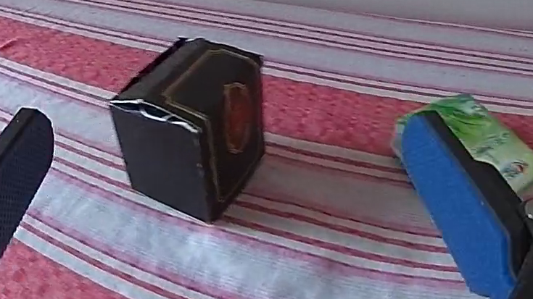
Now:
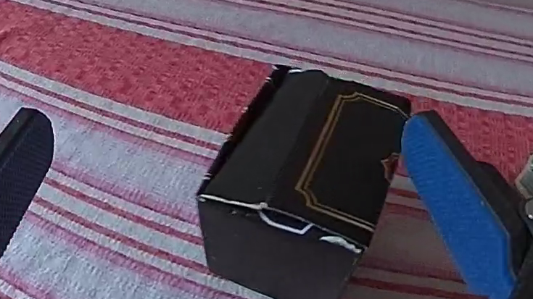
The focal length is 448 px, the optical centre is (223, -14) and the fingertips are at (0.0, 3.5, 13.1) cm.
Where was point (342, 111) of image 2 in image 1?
[207, 58]
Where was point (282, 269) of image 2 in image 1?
[165, 169]
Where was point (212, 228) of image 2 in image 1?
[123, 137]
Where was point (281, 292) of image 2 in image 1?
[177, 203]
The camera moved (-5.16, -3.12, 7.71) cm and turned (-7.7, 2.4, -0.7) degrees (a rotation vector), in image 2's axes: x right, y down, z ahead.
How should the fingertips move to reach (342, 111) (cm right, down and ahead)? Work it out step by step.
Match in image 1: (207, 58)
Lens distortion: small
Without the rotation = (207, 58) rotated by (7.7, -2.4, 0.7) degrees = (188, -3)
Shift in x = 188 - 342 = -154 px
Pixels from centre = 188 - 223 = -35 px
Depth = (focal length * move right - pixels from centre * move ahead) / shift = (448 * (-5.16) - (-35) * 7.71) / (-154) = (-2311.68 - (-269.85)) / (-154) = -2041.83 / (-154) = 13.3 cm
Right of the camera ~ 3.7 cm
Down from the camera ~ 3.9 cm
From the fingertips = (right, down, depth) - fingertips = (3.7, 3.9, 13.3) - (0.0, 3.5, 13.1) = (3.7, 0.4, 0.2) cm
Would the fingertips close on that exact spot? maybe
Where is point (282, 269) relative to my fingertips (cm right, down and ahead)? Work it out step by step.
Match in image 1: (165, 169)
Lens distortion: too large to triangulate
Estimated depth ~ 11.5 cm
Right of the camera ~ 1.8 cm
Down from the camera ~ 8.6 cm
From the fingertips = (right, down, depth) - fingertips = (1.8, 8.6, 11.5) - (0.0, 3.5, 13.1) = (1.8, 5.1, -1.6) cm
Would the fingertips close on that exact spot? no
